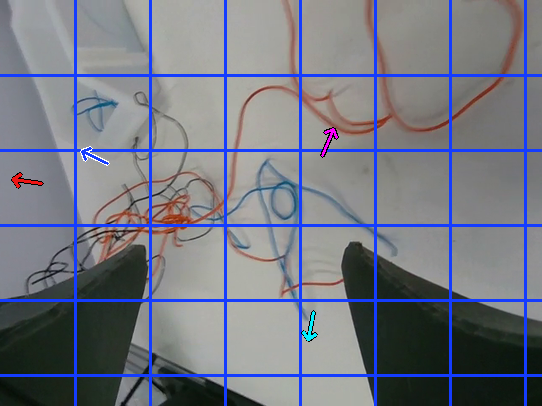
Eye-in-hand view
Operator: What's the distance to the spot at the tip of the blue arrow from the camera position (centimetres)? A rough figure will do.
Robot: 55 cm
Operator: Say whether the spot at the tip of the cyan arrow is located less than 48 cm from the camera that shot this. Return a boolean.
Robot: true
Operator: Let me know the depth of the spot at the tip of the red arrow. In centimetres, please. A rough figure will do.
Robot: 63 cm
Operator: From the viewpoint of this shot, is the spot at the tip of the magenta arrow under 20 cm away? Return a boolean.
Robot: false
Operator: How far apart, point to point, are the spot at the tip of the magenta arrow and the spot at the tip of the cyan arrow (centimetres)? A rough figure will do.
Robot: 18 cm
